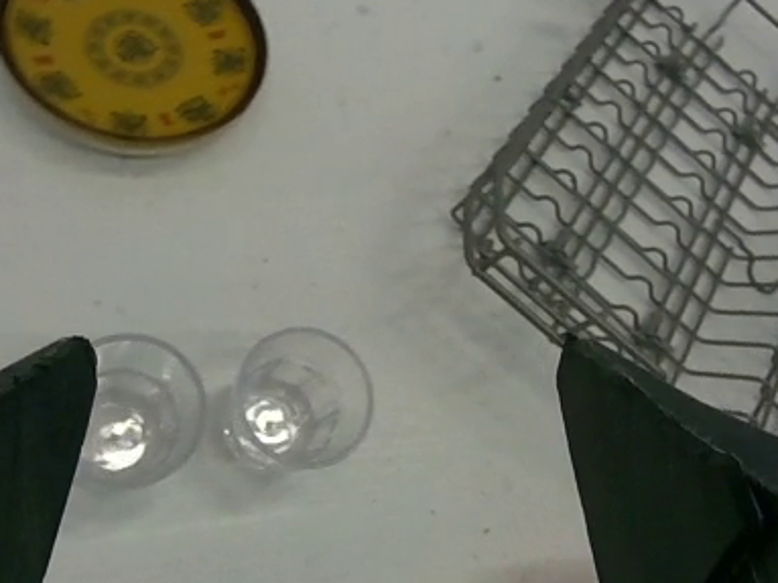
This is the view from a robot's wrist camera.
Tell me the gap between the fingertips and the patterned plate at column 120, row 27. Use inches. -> 14.6 inches
